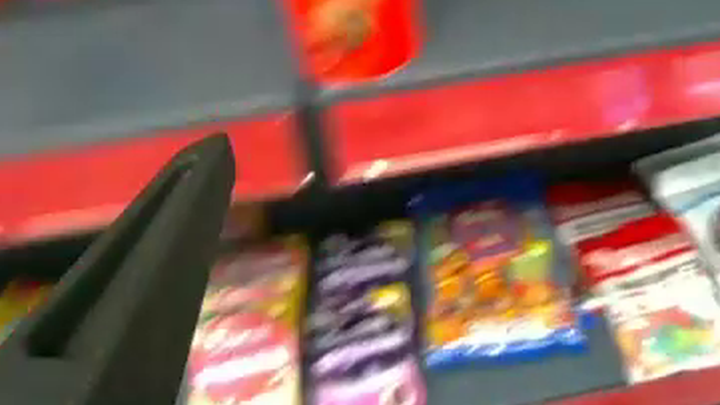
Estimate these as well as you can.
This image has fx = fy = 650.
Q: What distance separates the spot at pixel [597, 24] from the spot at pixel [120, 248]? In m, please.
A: 0.314 metres
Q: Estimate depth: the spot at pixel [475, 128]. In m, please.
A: 0.335 metres
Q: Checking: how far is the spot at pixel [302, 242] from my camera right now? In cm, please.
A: 79.8 centimetres
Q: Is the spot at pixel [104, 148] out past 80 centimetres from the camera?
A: no
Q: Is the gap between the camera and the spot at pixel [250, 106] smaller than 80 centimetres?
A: yes
